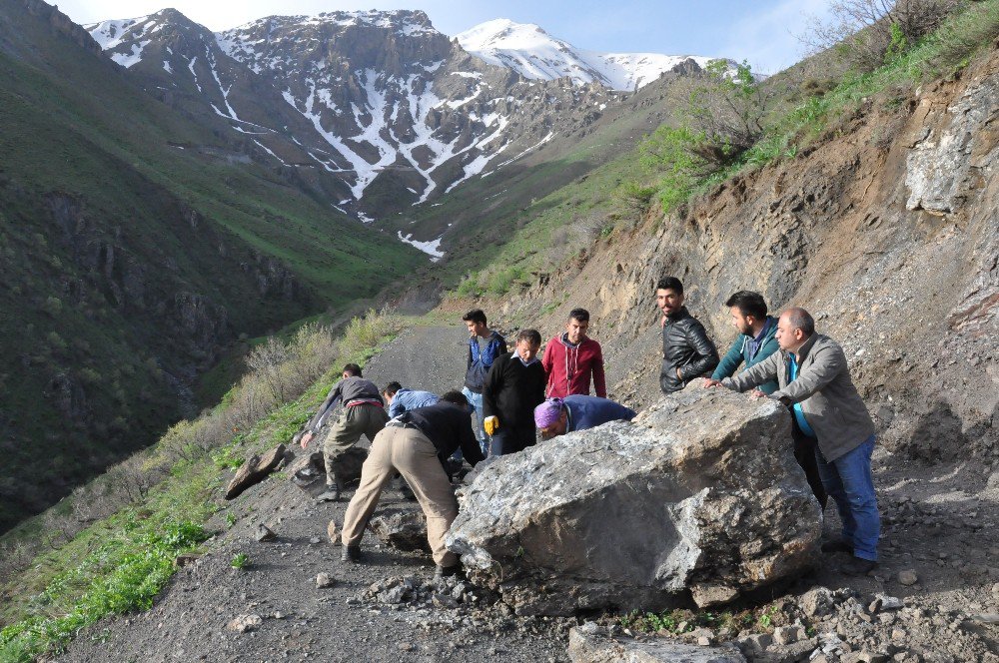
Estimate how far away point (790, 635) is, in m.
3.484
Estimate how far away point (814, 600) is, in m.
3.594
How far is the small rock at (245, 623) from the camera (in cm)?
431.2
